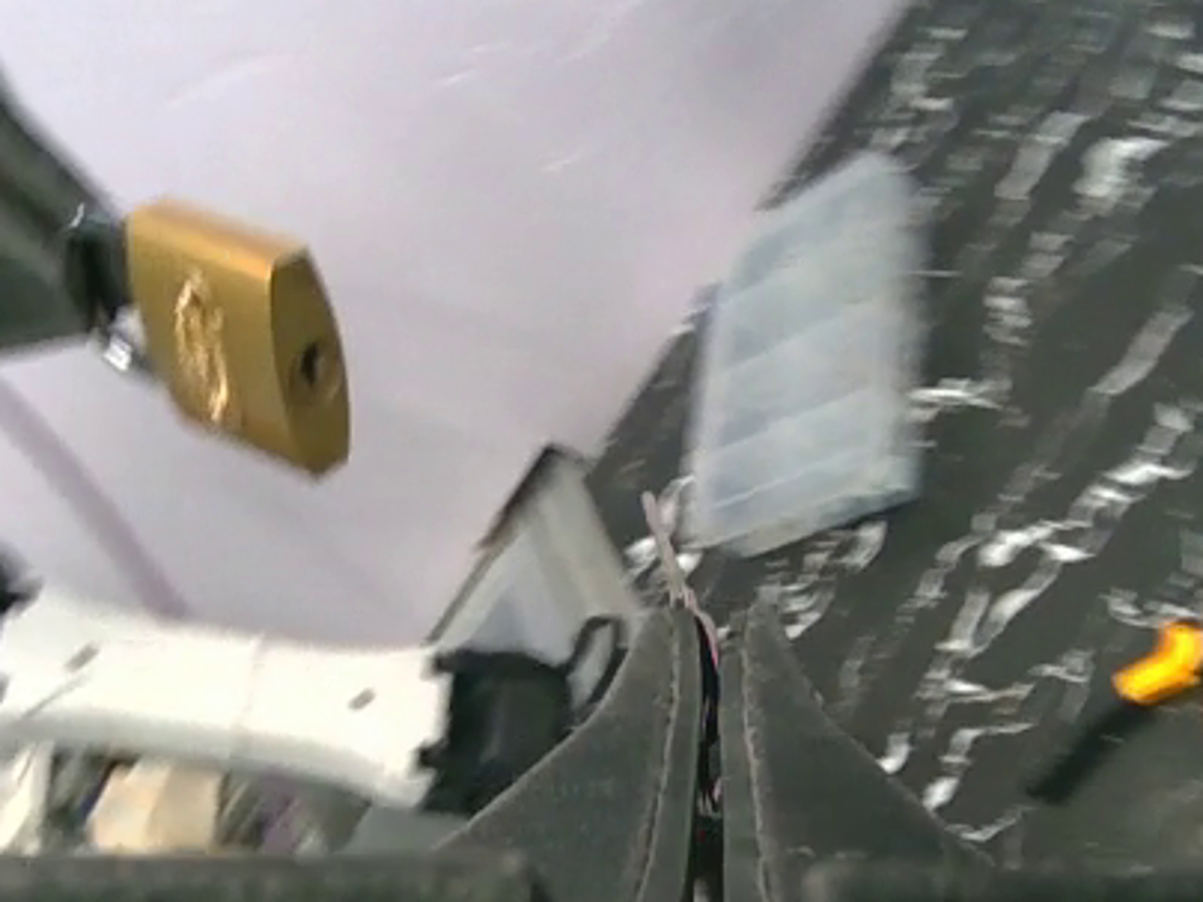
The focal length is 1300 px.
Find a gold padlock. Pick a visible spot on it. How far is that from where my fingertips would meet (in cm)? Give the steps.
Where the fingertips would meet: at (663, 616), depth ≈ 14.9 cm
Gold padlock: at (233, 308), depth ≈ 18.4 cm
Ahead = object depth - fingertip depth = 18.4 - 14.9 = 3.5 cm
Right of the fingertips ≈ -6.3 cm
Down from the fingertips ≈ -4.0 cm
Straight-line distance = √(ahead² + right² + down²) = √(3.5² + (-6.3)² + (-4.0)²) = 8.2 cm
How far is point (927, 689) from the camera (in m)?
0.58
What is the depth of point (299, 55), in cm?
74.4
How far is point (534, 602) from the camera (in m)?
0.88
